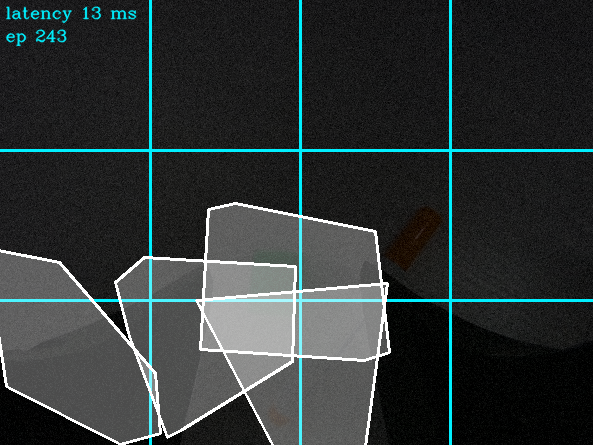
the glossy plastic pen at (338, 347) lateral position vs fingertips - right by 24mm
